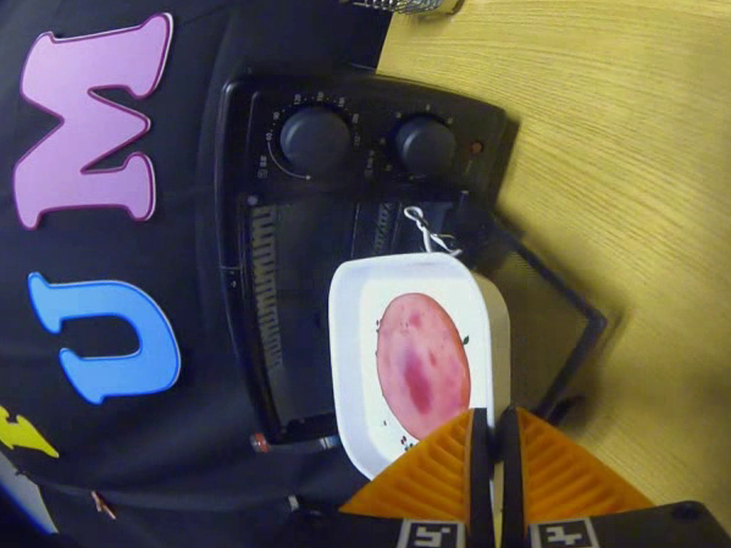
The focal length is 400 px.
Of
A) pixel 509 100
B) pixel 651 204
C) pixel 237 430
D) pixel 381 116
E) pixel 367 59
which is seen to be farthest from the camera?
pixel 237 430

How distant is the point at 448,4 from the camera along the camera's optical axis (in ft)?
0.95

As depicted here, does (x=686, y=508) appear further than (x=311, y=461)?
No

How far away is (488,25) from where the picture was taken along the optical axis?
0.854 ft

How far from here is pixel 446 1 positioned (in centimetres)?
28.8

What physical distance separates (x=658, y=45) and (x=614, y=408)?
259mm

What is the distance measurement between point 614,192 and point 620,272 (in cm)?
5.4

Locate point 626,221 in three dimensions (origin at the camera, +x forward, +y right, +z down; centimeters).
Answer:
(18.3, 14.1, -3.3)

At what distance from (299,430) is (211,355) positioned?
500 mm

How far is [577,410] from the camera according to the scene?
0.24 meters

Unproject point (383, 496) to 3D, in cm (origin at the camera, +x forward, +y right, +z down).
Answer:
(9.2, -0.1, 6.8)

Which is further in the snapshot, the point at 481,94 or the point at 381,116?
the point at 481,94

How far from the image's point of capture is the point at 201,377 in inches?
31.10

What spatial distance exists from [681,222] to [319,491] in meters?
1.23

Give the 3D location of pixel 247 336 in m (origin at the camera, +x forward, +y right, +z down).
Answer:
(0.268, -0.085, 0.048)

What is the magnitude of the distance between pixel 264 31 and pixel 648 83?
1.829ft

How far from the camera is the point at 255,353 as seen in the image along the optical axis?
0.912 feet

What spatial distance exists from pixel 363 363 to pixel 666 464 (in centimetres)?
21.2

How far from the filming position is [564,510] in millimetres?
72

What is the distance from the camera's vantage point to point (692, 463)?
154 mm

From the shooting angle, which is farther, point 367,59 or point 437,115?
point 367,59

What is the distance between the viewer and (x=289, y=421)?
0.34m

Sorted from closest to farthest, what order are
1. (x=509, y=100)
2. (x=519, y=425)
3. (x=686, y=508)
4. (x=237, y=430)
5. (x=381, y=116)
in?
1. (x=686, y=508)
2. (x=519, y=425)
3. (x=381, y=116)
4. (x=509, y=100)
5. (x=237, y=430)
